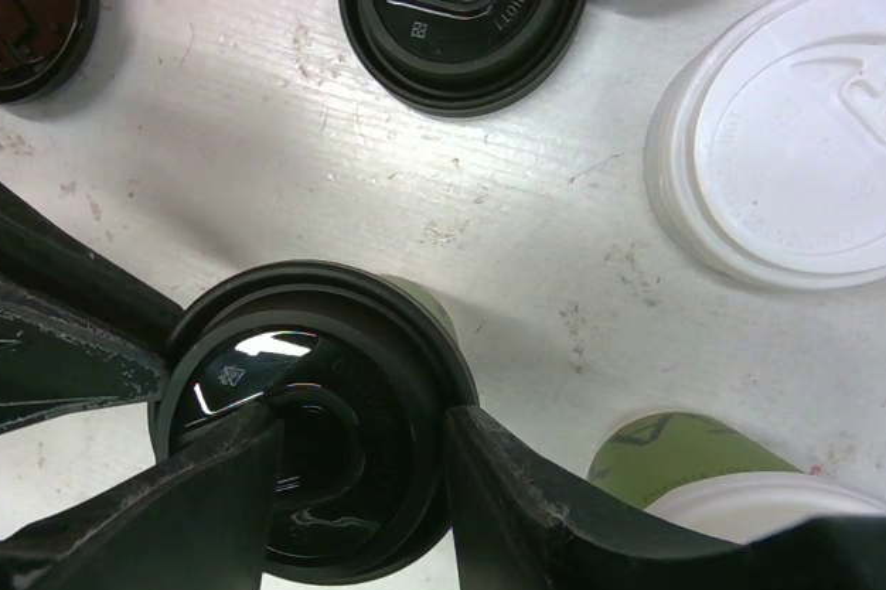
Towing the black lid at (2, 48) and the white lid at (739, 508) away from the lens together, is the black lid at (2, 48) the trailing one?
No.
For a person standing opposite the camera and facing it, which side of the black lid at (2, 48) is the white lid at (739, 508) on from their point of view, right or left?
Left.
If objects were handed over in order from the top of the image to the bottom, which of the black lid at (2, 48) or the white lid at (739, 508) would be handed over first?
The black lid.
If a pointer landed on the black lid at (2, 48) when it was meant for the white lid at (739, 508), which direction would correct it, right or left?
Right.
